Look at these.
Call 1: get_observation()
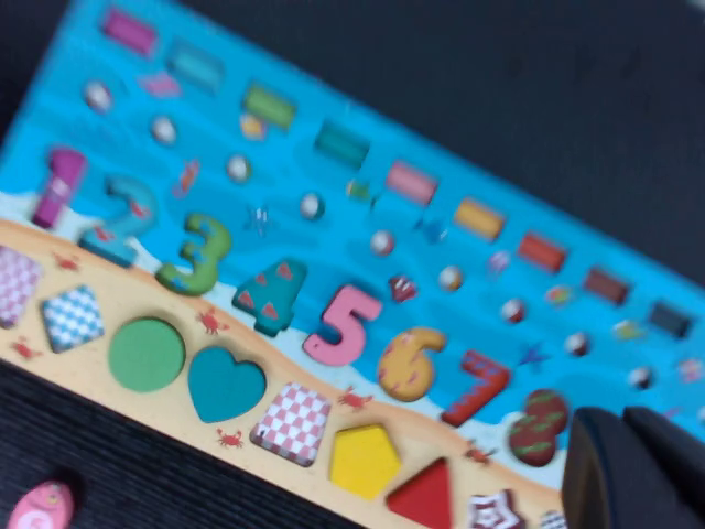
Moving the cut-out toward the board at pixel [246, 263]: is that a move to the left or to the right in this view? Left
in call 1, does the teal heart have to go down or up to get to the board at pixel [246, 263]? Up
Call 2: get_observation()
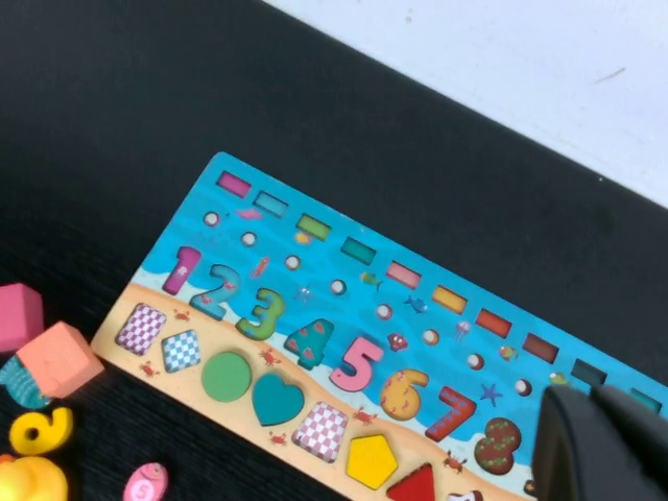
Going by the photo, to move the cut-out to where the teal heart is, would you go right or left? Left
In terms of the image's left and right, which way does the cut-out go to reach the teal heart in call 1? Left
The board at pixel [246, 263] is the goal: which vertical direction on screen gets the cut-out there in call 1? Up
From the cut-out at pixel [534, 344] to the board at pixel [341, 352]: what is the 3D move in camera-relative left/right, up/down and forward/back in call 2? Left: 0.145 meters; down: 0.004 meters; back: 0.012 meters
